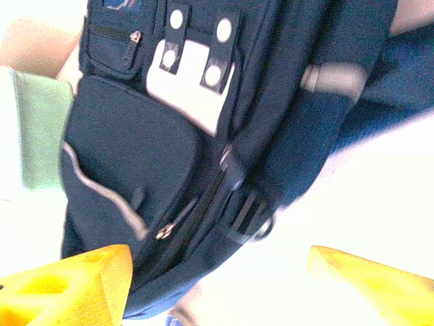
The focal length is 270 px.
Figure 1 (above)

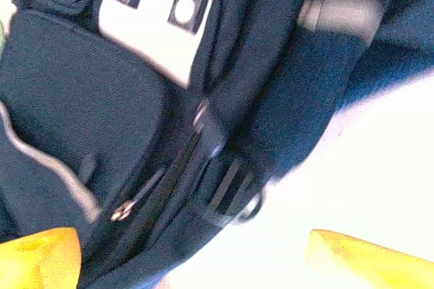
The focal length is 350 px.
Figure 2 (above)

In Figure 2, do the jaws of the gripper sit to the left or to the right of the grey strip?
Left
